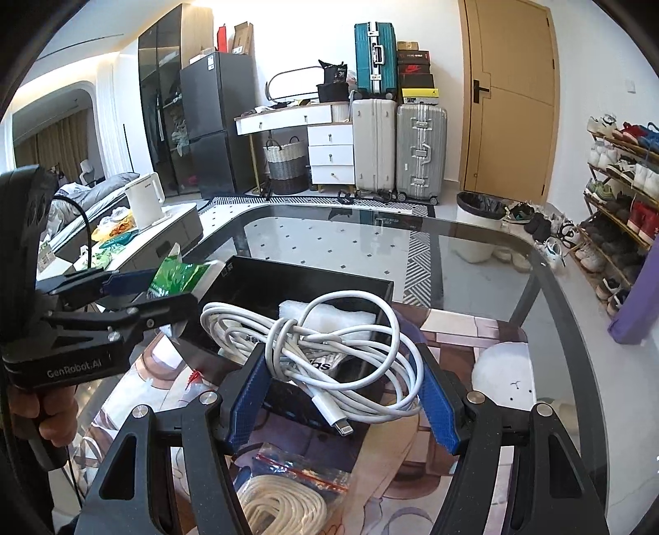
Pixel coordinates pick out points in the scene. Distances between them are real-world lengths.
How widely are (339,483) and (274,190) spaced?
2.17 meters

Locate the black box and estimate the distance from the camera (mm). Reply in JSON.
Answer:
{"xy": [312, 280], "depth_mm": 239}

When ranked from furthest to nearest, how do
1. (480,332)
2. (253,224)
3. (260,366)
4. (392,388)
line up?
(253,224) → (480,332) → (392,388) → (260,366)

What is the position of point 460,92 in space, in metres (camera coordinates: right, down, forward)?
(0.973, -1.583, 1.456)

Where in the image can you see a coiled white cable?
[329, 350]

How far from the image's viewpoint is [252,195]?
2071 millimetres

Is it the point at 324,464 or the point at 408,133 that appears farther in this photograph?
the point at 408,133

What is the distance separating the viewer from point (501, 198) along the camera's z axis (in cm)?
189.2

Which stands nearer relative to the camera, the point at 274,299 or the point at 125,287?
the point at 125,287

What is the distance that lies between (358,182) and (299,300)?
5.657 ft

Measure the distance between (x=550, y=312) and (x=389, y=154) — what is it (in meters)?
1.62

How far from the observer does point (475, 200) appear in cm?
109.6

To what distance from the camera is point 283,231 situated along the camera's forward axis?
19.96 inches

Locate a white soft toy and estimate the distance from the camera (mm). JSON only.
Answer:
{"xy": [506, 370], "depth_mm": 211}

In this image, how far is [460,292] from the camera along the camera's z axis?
32.1 centimetres

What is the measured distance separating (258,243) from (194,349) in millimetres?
338

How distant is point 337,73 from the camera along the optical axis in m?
1.31

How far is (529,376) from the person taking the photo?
0.20 metres

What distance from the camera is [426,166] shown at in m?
1.53

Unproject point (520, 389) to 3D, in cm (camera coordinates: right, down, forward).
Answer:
(17.9, 10.4, 19.0)
